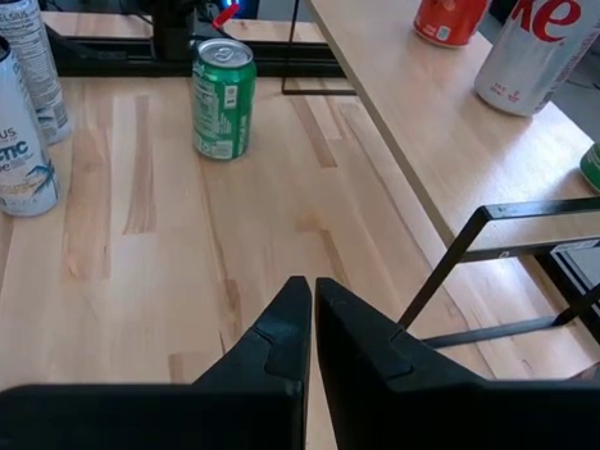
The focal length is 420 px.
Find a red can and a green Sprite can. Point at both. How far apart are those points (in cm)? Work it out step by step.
Red can: pixel (446, 19), depth: about 42.9 cm
Green Sprite can: pixel (225, 72), depth: about 40.2 cm
Difference across the image: about 23.6 cm
Depth difference = 42.9 - 40.2 = 2.7 cm
Distance = sqrt(difference across the image^2 + depth difference^2) = sqrt(23.6^2 + 2.7^2) = 23.8 cm
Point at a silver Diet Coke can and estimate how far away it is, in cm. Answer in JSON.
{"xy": [553, 27], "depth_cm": 31.0}
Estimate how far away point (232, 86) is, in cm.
41.2
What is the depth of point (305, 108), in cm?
59.2
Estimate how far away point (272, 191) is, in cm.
47.2
